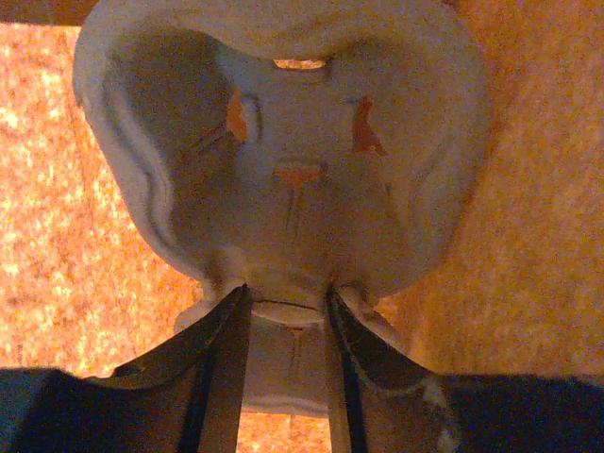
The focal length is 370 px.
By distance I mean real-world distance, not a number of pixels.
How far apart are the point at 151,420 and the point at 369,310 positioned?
0.320 feet

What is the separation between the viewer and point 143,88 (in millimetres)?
105

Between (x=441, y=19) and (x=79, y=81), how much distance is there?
93 millimetres

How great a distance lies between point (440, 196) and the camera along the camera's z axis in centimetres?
11.3

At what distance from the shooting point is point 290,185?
5.42 inches

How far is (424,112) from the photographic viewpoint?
10.5cm

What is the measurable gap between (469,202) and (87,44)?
11.4 cm

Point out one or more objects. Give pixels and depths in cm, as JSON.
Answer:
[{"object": "pale moulded-pulp cup carrier", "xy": [283, 142], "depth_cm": 13.3}]

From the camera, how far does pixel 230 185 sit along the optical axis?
5.56 inches

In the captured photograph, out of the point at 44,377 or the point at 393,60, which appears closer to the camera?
the point at 44,377

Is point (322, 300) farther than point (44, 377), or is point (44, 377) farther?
point (322, 300)

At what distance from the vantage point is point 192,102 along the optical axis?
122 mm

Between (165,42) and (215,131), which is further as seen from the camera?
(215,131)

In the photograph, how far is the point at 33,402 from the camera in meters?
0.031

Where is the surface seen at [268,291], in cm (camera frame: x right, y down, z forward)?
(-1.5, 2.3, 13.7)

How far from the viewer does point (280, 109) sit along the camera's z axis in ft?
0.417

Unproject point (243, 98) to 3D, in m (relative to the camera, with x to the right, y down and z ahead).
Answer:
(-0.022, -0.046, 0.128)

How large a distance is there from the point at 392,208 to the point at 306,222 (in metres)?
0.032
